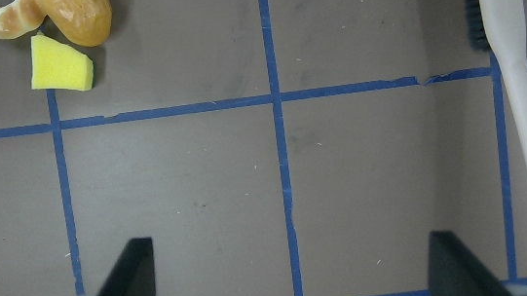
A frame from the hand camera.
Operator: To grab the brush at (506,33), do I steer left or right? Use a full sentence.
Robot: In the photo, the brush at (506,33) is found to the right of the gripper.
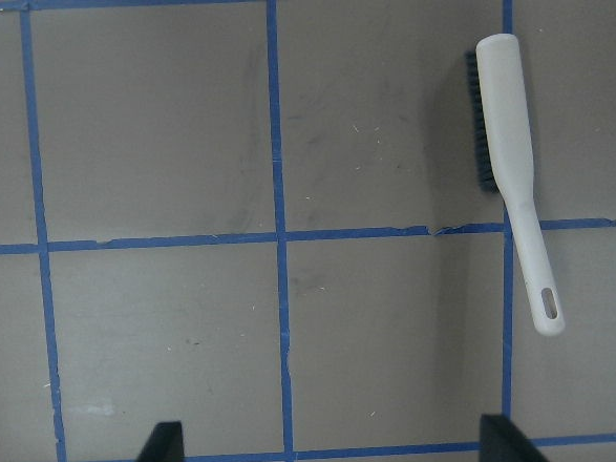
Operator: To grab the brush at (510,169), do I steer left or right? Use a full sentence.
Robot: In the photo, the brush at (510,169) is found to the right of the gripper.
